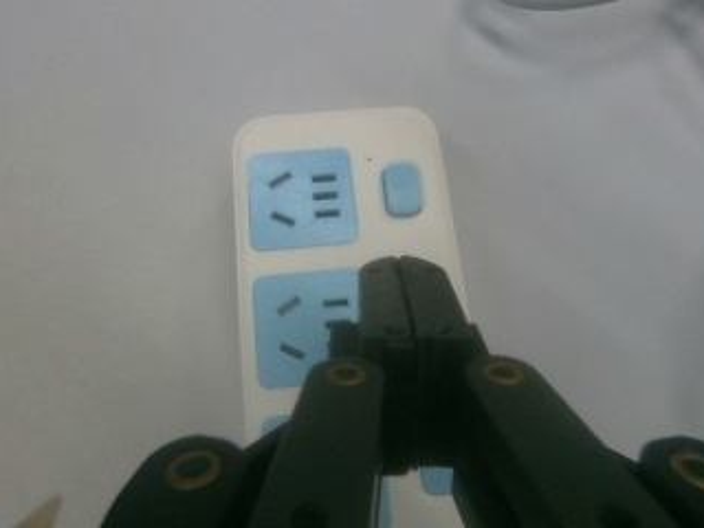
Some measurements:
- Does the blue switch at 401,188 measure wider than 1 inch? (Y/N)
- N
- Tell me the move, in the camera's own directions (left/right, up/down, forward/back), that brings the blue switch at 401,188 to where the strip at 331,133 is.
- Left 0.9 inches, up 0.8 inches and forward 0.2 inches
